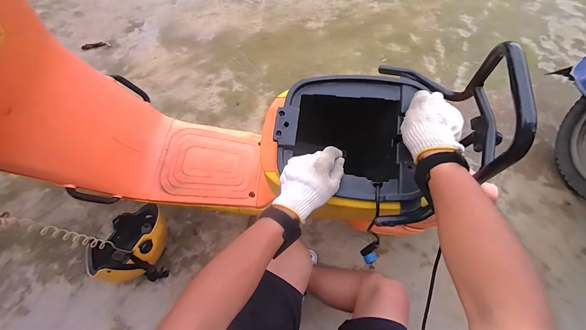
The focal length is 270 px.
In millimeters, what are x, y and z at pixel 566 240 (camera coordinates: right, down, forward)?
(1105, 302, 1076)

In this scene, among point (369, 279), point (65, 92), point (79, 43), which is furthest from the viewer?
point (79, 43)

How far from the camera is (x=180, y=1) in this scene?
1.607m

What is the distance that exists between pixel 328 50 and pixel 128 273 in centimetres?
139.8

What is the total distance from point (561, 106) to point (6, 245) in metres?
2.467

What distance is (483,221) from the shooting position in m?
0.297

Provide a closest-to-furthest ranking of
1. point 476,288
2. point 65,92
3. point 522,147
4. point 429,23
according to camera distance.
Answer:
point 476,288 < point 522,147 < point 65,92 < point 429,23

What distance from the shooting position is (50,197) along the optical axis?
101.6 cm

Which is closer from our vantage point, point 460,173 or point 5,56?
point 460,173

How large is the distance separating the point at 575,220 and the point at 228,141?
146.6cm

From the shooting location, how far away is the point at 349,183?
491mm

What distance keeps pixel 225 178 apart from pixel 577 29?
2.371 meters

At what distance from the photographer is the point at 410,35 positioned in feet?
5.162

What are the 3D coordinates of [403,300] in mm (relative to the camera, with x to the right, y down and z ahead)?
(254, 309, 611)

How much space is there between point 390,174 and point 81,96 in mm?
680

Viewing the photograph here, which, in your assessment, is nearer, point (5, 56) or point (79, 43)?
point (5, 56)

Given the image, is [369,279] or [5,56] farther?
[369,279]

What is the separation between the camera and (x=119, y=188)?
29.73 inches

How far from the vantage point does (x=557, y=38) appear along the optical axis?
1604mm

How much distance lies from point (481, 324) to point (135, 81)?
1.497 meters

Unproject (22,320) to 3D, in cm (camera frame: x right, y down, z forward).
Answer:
(-84.6, 48.5, 83.5)

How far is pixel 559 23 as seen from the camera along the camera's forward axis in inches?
66.48

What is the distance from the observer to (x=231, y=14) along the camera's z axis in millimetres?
1576
